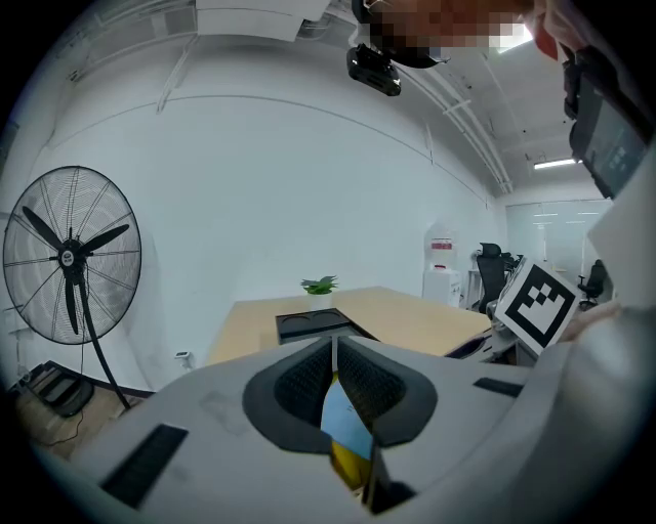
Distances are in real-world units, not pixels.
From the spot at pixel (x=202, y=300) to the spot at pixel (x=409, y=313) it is forty-one inches.
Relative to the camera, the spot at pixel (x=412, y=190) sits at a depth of fifty inches.
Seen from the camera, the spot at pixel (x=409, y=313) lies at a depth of twenty-four inches.
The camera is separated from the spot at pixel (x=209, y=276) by twenty-seven inches.
